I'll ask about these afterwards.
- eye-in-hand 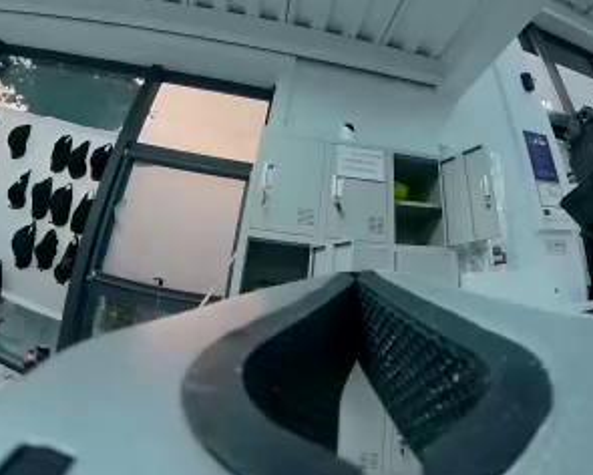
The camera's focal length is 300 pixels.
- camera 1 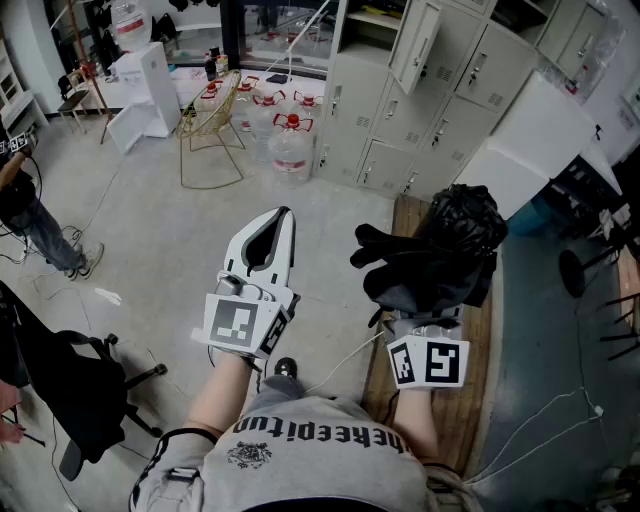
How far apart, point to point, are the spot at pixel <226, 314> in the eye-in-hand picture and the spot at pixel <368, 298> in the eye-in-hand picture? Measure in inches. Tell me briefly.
The distance is about 1.9 inches.
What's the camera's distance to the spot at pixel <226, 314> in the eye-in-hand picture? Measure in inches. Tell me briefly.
The depth is 3.8 inches.
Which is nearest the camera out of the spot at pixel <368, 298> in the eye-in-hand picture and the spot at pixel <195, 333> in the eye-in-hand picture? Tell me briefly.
The spot at pixel <195, 333> in the eye-in-hand picture.
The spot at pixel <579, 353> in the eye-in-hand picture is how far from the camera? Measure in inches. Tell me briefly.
Looks like 2.1 inches.
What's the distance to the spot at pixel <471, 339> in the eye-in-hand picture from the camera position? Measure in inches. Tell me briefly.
Looks like 2.8 inches.
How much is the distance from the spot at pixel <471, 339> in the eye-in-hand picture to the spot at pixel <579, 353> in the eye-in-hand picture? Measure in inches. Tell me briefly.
Somewhere around 1.0 inches.
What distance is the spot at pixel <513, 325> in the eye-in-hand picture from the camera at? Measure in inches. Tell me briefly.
Somewhere near 2.9 inches.
